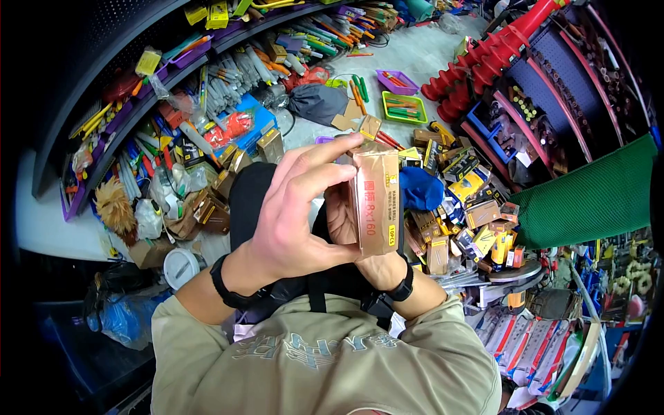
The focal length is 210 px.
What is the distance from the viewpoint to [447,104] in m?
1.166

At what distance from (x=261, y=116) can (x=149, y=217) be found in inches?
25.76

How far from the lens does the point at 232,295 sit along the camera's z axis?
0.719 feet

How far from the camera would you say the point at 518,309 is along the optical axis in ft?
2.621

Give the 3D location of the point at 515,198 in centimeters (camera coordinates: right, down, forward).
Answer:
(105.4, -4.1, 98.7)

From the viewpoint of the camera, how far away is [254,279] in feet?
0.690

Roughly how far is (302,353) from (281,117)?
1.090 m

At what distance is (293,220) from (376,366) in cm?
21.6

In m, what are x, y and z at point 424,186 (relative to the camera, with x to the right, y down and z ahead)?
(0.364, -0.082, 0.906)

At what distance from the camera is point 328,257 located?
193 millimetres

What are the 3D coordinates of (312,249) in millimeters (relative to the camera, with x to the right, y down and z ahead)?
(-27, 39, 183)

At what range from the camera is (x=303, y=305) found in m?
0.407

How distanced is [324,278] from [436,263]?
2.198 ft

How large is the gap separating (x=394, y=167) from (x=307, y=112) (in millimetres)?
992

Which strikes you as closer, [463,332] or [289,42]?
[463,332]

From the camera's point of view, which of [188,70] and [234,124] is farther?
[234,124]

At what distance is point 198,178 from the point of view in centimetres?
67.2

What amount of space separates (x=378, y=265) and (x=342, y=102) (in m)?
1.030

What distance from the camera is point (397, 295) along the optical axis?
323 millimetres

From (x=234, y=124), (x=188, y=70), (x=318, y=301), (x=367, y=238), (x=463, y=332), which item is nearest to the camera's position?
(x=367, y=238)

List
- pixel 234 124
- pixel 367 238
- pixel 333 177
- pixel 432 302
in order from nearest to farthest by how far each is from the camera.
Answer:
pixel 333 177 → pixel 367 238 → pixel 432 302 → pixel 234 124

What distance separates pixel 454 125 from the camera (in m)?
1.219

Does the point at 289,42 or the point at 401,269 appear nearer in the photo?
the point at 401,269
